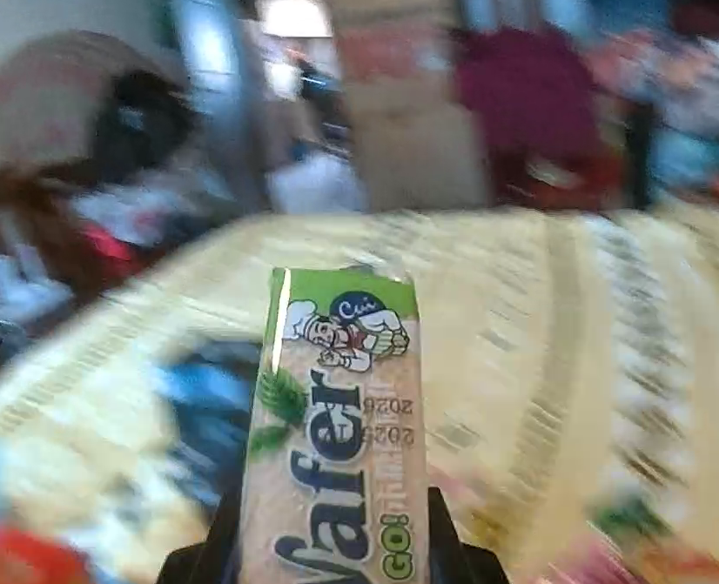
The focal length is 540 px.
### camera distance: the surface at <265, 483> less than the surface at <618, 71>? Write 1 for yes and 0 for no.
1

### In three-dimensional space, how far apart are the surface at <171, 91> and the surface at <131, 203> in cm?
64.0 cm

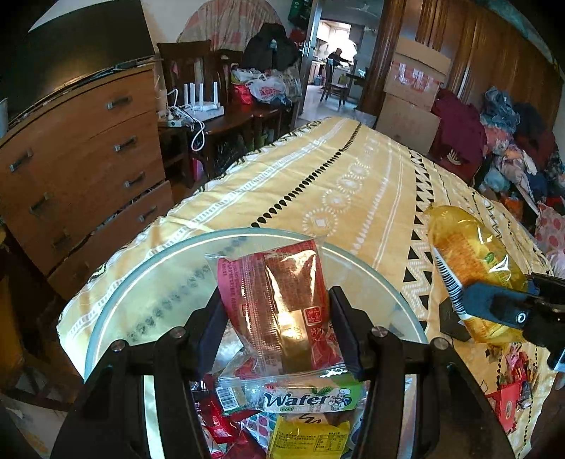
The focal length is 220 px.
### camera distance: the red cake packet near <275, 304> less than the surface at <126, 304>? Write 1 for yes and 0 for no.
1

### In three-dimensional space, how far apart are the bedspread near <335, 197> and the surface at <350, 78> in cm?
435.5 cm

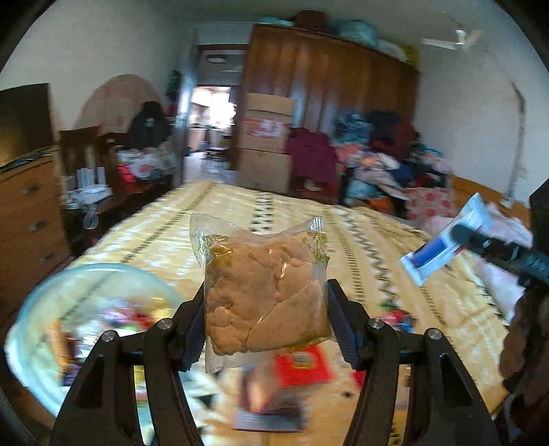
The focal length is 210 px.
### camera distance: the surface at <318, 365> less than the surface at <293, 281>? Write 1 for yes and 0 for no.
0

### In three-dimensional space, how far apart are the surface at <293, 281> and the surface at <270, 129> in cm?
174.1 cm

